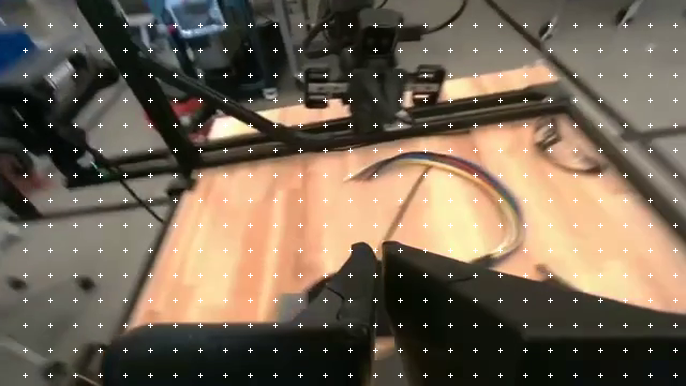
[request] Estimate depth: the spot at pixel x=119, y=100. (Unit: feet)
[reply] 9.5 feet
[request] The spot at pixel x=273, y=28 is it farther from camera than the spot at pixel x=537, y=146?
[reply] yep
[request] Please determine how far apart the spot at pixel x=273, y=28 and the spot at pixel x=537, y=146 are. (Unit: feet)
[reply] 10.0 feet
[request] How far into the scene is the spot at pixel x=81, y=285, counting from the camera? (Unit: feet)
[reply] 5.2 feet
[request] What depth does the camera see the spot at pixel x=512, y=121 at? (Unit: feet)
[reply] 2.1 feet
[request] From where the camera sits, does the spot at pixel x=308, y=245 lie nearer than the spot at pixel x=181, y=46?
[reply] yep
